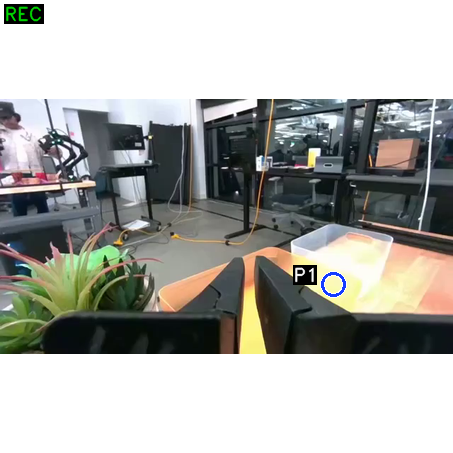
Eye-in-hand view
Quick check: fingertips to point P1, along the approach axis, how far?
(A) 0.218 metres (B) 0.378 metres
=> A
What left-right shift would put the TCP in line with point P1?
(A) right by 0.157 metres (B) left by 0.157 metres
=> A
